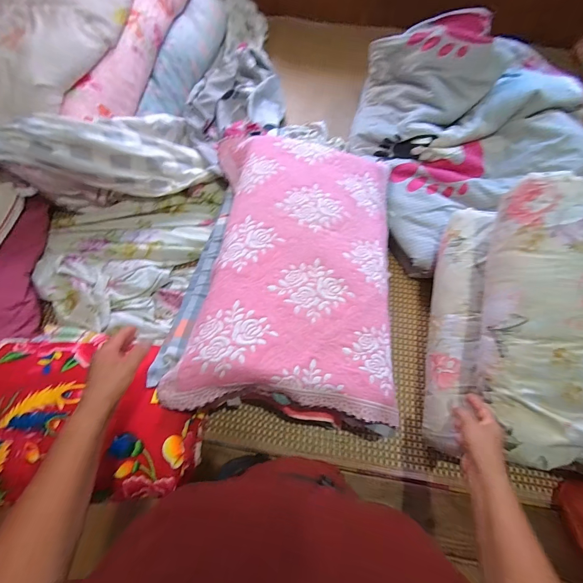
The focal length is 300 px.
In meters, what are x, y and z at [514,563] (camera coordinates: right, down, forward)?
(0.243, 0.296, 0.328)

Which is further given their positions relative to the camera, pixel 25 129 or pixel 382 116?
pixel 382 116

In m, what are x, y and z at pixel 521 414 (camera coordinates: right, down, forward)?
(0.354, 0.189, 0.463)

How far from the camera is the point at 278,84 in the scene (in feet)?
3.40

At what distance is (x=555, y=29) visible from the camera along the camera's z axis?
1.25 metres

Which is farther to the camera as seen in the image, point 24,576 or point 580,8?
point 580,8

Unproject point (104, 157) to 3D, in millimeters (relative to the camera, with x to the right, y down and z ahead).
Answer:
(-475, -341, 768)

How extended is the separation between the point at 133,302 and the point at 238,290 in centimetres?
35.5

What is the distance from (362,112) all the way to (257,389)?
92.0cm

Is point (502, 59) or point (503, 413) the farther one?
point (502, 59)

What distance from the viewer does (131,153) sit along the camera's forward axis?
2.525 feet

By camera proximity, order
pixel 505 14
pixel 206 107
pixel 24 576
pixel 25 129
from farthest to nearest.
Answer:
pixel 505 14 → pixel 206 107 → pixel 25 129 → pixel 24 576

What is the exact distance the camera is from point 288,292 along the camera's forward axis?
56.6cm

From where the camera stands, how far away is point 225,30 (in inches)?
44.33

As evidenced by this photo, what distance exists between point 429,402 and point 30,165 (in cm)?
106.2

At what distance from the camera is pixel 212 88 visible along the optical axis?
40.31 inches

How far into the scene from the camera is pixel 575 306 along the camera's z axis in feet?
1.53

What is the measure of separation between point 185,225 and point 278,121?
48.1cm

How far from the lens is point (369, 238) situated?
67.0 centimetres

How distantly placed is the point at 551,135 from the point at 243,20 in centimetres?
118.3

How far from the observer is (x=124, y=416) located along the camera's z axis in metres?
0.53

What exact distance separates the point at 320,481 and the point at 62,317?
71.7 cm

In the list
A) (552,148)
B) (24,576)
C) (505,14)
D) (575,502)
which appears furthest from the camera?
(505,14)
